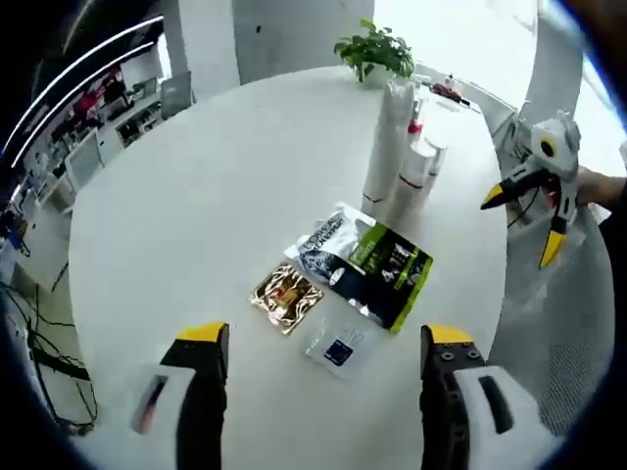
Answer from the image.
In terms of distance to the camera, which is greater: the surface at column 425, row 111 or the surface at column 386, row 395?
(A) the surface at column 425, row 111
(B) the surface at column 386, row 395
A
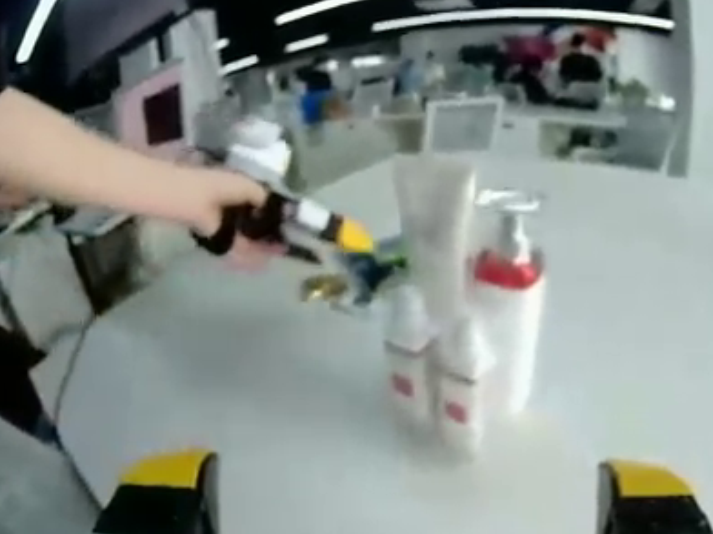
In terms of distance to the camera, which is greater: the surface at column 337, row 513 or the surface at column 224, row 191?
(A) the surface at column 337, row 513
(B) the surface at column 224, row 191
B
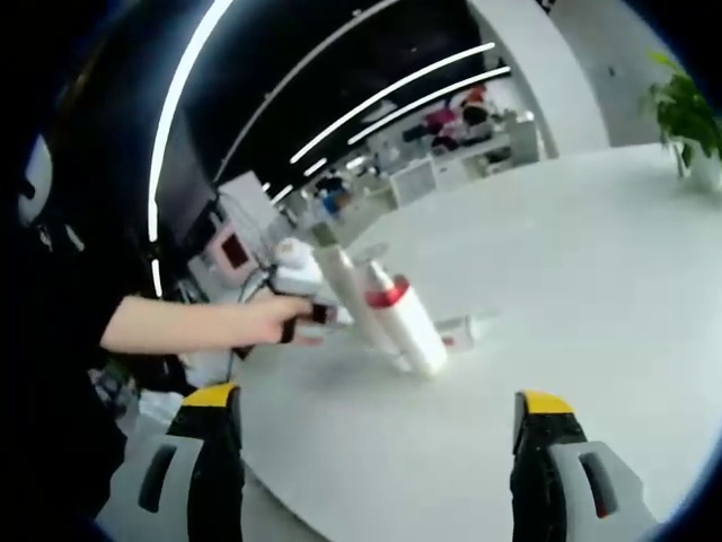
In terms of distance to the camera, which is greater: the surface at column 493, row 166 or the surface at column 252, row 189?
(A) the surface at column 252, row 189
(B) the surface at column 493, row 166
A
